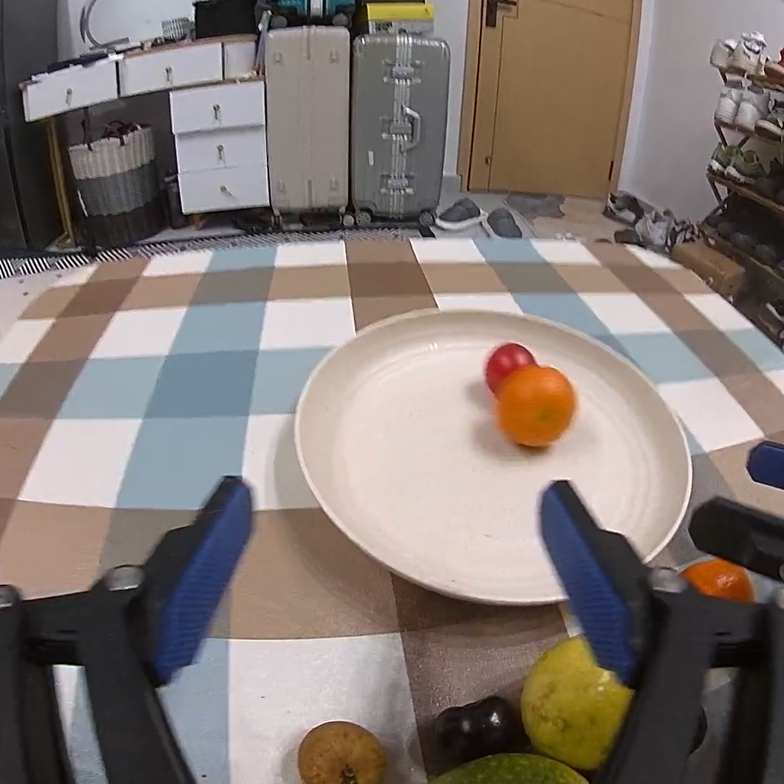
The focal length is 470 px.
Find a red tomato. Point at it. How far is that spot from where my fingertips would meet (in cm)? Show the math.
Where the fingertips would meet: pixel (395, 483), depth ≈ 13.1 cm
Red tomato: pixel (507, 363), depth ≈ 28.0 cm
Ahead = object depth − fingertip depth = 28.0 − 13.1 = 14.9 cm
Right of the fingertips ≈ 6.8 cm
Down from the fingertips ≈ -3.3 cm
Straight-line distance = √(ahead² + right² + down²) = √(14.9² + 6.8² + (-3.3)²) = 16.7 cm
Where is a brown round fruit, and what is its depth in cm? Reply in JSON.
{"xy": [342, 759], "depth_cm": 11.2}
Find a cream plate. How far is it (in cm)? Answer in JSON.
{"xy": [394, 491], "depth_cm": 24.1}
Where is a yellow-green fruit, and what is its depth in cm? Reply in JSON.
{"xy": [573, 704], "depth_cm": 11.2}
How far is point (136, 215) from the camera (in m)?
1.740
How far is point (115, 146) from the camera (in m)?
1.534
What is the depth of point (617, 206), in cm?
231.4
